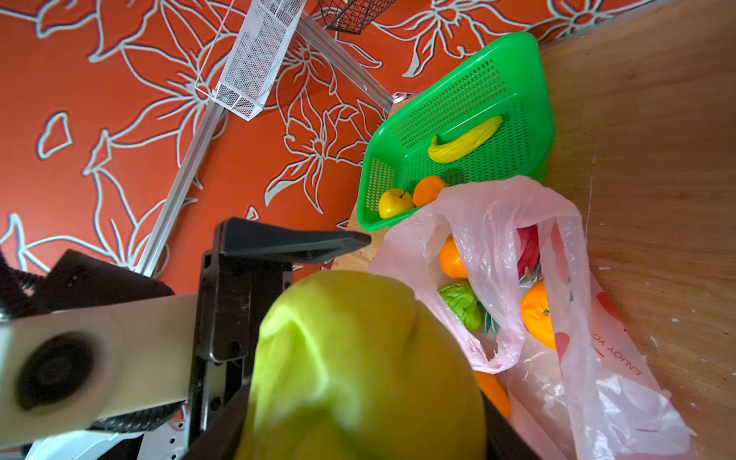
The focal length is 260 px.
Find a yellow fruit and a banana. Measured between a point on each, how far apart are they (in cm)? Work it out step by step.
Yellow fruit: at (395, 203), depth ≈ 51.8 cm
Banana: at (448, 152), depth ≈ 52.7 cm
Offset across the image ≈ 14.9 cm
Depth offset = 52.7 - 51.8 = 0.9 cm
Straight-line distance = √(offset across the image² + depth offset²) = √(14.9² + 0.9²) = 14.9 cm
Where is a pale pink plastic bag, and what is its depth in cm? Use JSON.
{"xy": [611, 433], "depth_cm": 17.8}
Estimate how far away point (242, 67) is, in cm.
50.9
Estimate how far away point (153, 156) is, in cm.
54.8
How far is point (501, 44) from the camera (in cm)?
42.7
